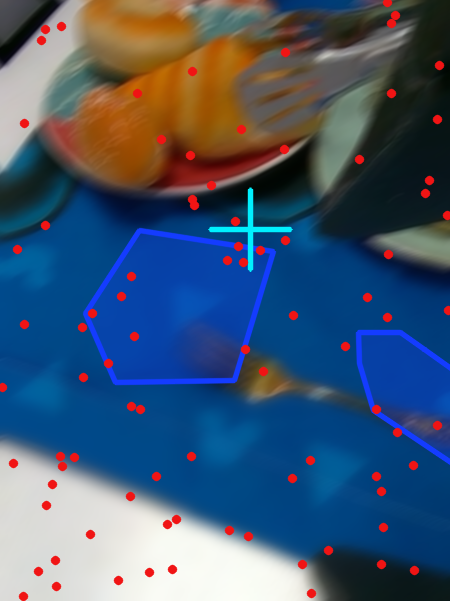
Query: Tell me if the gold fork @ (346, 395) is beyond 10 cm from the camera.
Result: Yes.
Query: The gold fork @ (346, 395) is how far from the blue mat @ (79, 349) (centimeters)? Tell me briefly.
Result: About 16.3 cm, straight-line.
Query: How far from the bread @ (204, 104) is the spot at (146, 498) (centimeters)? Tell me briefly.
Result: Looks like 25.1 cm.
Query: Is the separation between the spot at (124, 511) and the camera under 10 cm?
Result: No.
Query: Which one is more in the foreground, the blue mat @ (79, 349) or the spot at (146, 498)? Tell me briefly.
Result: The spot at (146, 498), it seems.
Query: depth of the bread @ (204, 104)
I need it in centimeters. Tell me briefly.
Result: Estimated at 39.6 cm.
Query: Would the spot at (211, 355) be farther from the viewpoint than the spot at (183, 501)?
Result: Yes.
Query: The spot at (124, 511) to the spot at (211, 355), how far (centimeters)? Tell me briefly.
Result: Approximately 10.2 cm.
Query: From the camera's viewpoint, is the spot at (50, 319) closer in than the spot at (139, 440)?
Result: No.
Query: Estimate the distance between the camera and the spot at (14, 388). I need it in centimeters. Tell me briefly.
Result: The spot at (14, 388) sits about 34.6 cm away.
